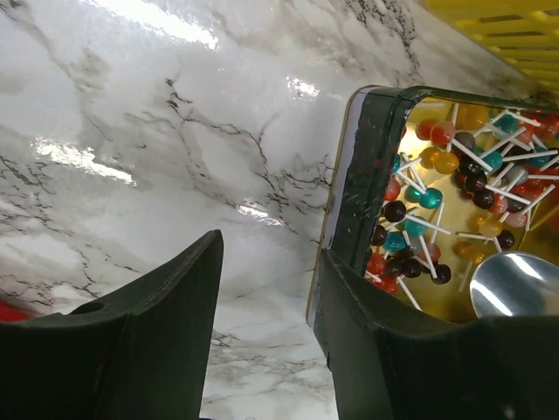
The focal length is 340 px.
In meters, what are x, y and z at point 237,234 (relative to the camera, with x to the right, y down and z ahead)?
(-0.027, 0.012, 0.207)

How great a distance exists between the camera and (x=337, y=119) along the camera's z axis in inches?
7.71

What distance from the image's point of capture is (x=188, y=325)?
3.63 inches

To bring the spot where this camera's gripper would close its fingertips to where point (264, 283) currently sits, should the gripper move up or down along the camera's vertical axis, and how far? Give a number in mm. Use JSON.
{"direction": "down", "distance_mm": 26}

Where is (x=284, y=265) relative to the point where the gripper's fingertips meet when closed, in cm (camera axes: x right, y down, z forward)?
(0.8, 1.5, 7.5)

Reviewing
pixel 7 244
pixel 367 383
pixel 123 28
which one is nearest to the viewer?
pixel 367 383

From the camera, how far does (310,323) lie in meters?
0.24

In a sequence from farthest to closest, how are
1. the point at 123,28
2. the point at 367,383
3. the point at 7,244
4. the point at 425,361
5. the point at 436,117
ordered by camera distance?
the point at 436,117
the point at 7,244
the point at 123,28
the point at 367,383
the point at 425,361

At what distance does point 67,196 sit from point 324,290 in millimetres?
140

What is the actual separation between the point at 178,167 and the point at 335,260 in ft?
0.34

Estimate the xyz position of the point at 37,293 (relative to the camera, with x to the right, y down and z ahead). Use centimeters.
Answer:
(-13.7, 4.4, 19.0)

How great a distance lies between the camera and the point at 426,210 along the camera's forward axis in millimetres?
232

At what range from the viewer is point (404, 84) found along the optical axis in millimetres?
198

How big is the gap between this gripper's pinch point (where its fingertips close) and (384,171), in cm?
6.6

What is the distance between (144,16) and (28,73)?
57 mm

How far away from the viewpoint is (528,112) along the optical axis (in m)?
0.22

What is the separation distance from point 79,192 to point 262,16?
0.420 feet

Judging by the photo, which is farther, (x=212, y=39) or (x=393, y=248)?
(x=393, y=248)

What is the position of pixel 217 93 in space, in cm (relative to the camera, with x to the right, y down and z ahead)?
(-3.3, -6.2, 17.4)

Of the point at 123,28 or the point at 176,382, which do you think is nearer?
the point at 176,382

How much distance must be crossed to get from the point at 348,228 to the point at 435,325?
0.12 m

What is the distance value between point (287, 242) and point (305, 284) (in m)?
0.04

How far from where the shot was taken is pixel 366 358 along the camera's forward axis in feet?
0.23

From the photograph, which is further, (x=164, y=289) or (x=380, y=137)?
(x=380, y=137)

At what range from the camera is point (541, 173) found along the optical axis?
22.9 cm

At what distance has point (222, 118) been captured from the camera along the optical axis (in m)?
0.18

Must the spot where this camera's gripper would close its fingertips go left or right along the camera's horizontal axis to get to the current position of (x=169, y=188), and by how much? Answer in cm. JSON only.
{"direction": "left", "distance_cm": 5.5}
